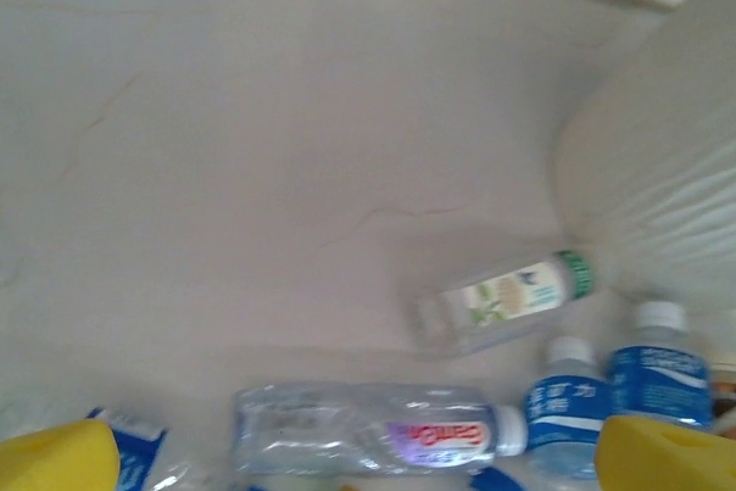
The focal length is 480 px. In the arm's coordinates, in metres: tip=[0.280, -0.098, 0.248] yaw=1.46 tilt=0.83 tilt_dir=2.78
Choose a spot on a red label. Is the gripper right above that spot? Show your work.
Red label: pixel (446, 436)
Going straight down, the gripper lands at: (268, 439)
Offset right in the picture ≈ 0.102 m
Offset up in the picture ≈ 0.000 m
Picture right, in the arm's axes = (cos(yaw), sin(yaw)) = (cos(1.46), sin(1.46)) = (0.111, 0.994)
Picture up, in the arm's axes = (-sin(yaw), cos(yaw)) = (-0.994, 0.111)
Move = offset right × picture right + offset up × picture up = 0.102 × (0.111, 0.994) + 0.000 × (-0.994, 0.111) = (0.011, 0.101) m
Goal = tip + move = (0.280, -0.098) + (0.011, 0.101) = (0.291, 0.003) m
Length of the move = √(0.011² + 0.101²) = 0.102 m
Lined up (within 0.02 m)? 0.102 ≥ 0.02, so no
